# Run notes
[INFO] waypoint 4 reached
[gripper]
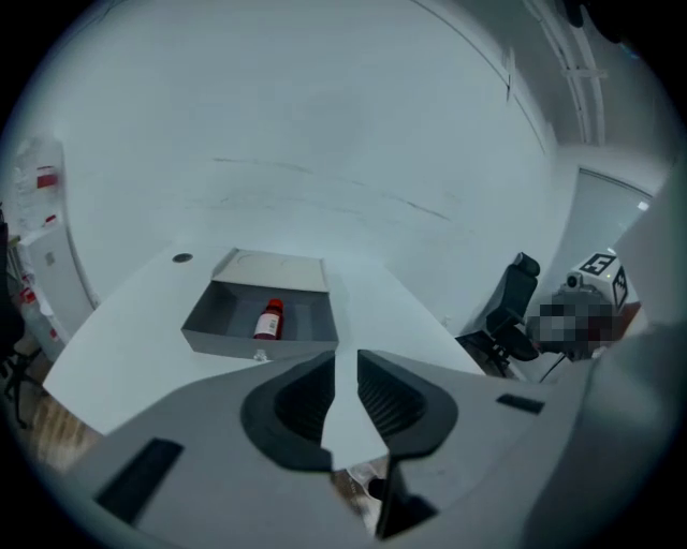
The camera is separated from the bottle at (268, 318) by 242 millimetres.
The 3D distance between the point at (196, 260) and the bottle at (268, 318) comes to 360 millimetres.
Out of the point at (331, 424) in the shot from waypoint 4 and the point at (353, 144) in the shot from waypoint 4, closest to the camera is the point at (331, 424) in the shot from waypoint 4.
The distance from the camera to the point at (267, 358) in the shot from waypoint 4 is 211 millimetres.
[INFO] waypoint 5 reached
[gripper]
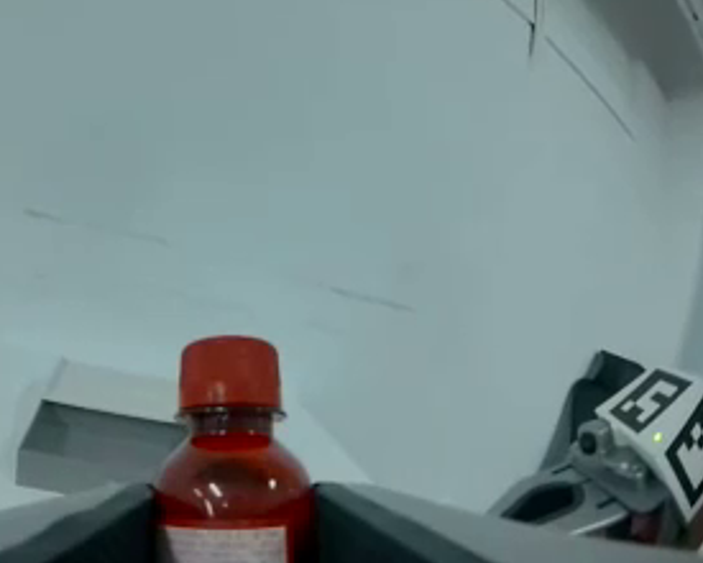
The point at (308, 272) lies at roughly 868 millimetres from the camera.
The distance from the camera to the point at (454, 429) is 1249 millimetres.
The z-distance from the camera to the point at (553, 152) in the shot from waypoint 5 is 1276 millimetres.
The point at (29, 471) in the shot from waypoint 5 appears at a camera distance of 290 millimetres.
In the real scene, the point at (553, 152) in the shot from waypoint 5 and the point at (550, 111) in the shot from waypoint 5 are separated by 133 millimetres, point to point.
